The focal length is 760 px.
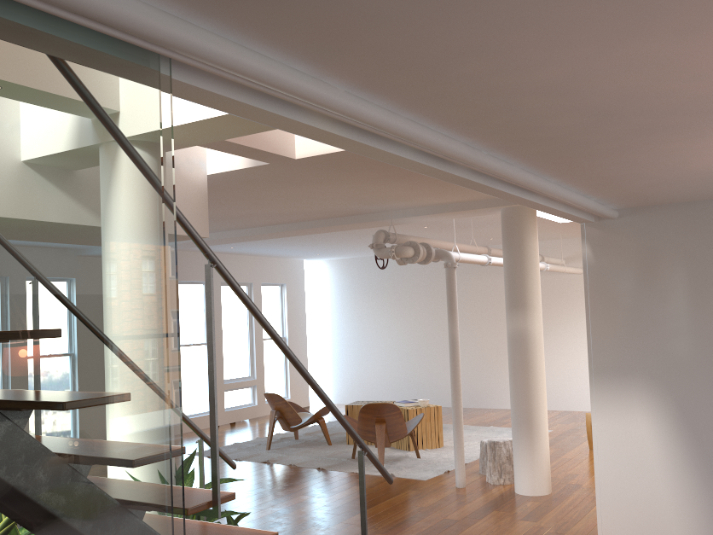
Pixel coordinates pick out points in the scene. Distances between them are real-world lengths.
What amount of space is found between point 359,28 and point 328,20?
88mm

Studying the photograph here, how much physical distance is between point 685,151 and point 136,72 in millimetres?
2592

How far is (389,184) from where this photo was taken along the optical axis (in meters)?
5.99

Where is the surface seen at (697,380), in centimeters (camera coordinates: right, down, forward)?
(223, 74, 498)

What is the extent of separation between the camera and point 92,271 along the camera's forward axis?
1.49 m

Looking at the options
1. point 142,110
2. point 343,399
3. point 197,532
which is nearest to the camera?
point 142,110

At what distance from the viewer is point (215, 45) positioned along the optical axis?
1.71m

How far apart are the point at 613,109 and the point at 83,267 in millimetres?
1880

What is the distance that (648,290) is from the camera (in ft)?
16.9

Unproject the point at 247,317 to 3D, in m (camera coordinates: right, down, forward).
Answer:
(-1.89, 0.88, 13.10)

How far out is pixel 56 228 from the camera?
1.43 metres

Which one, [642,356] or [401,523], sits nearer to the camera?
[642,356]

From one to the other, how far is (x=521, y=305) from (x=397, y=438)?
2370mm

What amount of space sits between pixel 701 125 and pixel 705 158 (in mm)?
746

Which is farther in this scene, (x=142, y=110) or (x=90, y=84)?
(x=142, y=110)

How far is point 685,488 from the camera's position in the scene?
197 inches

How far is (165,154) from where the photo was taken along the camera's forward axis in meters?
1.69

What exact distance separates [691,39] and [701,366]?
11.7 ft

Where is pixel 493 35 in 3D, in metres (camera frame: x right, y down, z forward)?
(0.33, -0.56, 1.85)

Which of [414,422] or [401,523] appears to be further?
[414,422]

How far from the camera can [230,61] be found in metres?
1.77

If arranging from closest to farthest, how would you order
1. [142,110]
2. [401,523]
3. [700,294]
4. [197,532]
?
[142,110]
[197,532]
[700,294]
[401,523]

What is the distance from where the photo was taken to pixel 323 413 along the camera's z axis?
9839 mm
